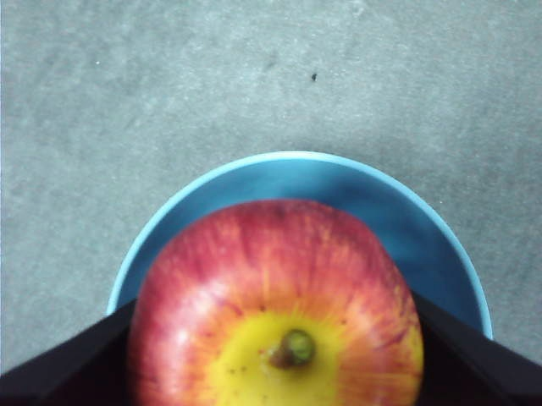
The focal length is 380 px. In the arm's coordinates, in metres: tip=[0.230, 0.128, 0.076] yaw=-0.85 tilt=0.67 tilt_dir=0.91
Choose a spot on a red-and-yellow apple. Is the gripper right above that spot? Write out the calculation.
Red-and-yellow apple: at (279, 297)
Spot straight below the gripper: (280, 293)
Gap right in the picture ≈ 0.007 m
Gap up in the picture ≈ -0.003 m
Picture right, in the arm's axes = (cos(yaw), sin(yaw)) = (cos(-0.85), sin(-0.85)) = (0.660, -0.751)
Picture up, in the arm's axes = (-sin(yaw), cos(yaw)) = (0.751, 0.660)
Move = gap right * picture right + gap up * picture up = 0.007 * (0.660, -0.751) + (-0.003) * (0.751, 0.660) = (0.002, -0.007) m
Target = tip + move = (0.230, 0.128) + (0.002, -0.007) = (0.232, 0.121) m
Distance to move = sqrt(0.002^2 + (-0.007)^2) = 0.007 m
Lined up (within 0.02 m)? 0.007 < 0.02, so yes
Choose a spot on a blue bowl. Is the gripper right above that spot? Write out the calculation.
Blue bowl: at (338, 181)
Spot straight below the gripper: (280, 293)
Gap right in the picture ≈ 0.020 m
Gap up in the picture ≈ 0.041 m
Picture right, in the arm's axes = (cos(yaw), sin(yaw)) = (cos(-0.85), sin(-0.85)) = (0.660, -0.751)
Picture up, in the arm's axes = (-sin(yaw), cos(yaw)) = (0.751, 0.660)
Move = gap right * picture right + gap up * picture up = 0.020 * (0.660, -0.751) + 0.041 * (0.751, 0.660) = (0.044, 0.012) m
Target = tip + move = (0.230, 0.128) + (0.044, 0.012) = (0.274, 0.140) m
Distance to move = sqrt(0.044^2 + 0.012^2) = 0.046 m
Lined up (within 0.02 m)? 0.046 >= 0.02, so no
